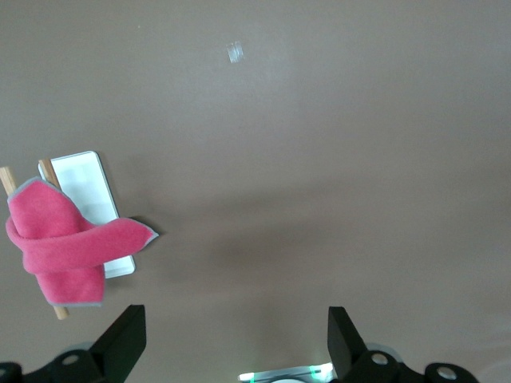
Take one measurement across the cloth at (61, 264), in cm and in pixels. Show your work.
Physical span: about 13.1 cm
Edges: (46, 299), (82, 217)
Span in the image = sqrt((82 - 46)^2 + (299 - 217)^2) = 90 px
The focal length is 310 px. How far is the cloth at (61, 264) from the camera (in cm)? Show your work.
Distance = focal length * physical span / span in the image = 310 * 13.1 / 90 = 45.1 cm
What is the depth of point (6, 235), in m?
0.577
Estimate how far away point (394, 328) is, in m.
0.644
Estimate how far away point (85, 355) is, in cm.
10.6
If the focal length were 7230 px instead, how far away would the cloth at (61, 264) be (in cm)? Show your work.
Distance = focal length * physical span / span in the image = 7230 * 13.1 / 90 = 1052.4 cm
